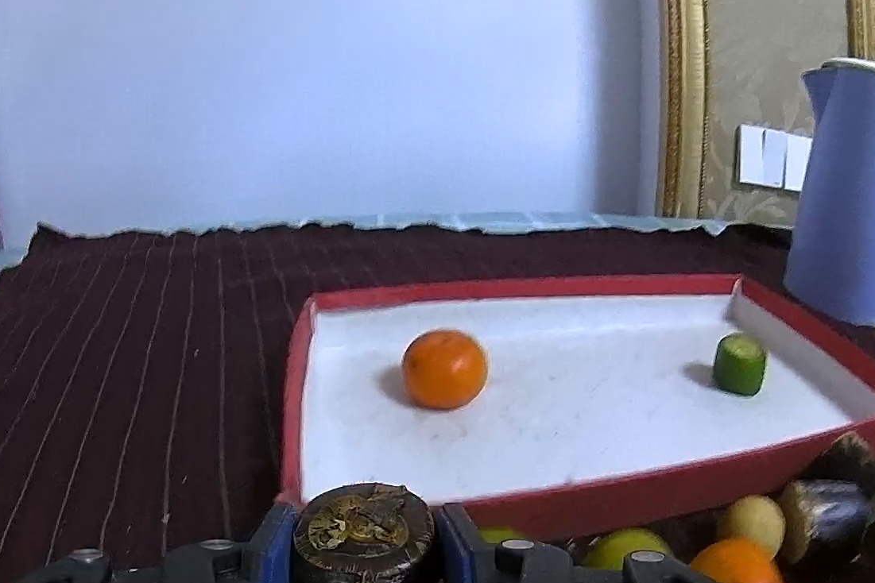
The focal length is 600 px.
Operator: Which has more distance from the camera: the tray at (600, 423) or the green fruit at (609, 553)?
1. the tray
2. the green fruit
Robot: 1
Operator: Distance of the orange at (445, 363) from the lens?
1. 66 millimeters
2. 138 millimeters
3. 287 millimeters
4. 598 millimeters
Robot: 3
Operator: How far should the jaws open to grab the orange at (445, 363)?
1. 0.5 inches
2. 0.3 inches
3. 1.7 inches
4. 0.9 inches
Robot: 3
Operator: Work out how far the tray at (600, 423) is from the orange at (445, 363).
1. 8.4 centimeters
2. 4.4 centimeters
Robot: 1
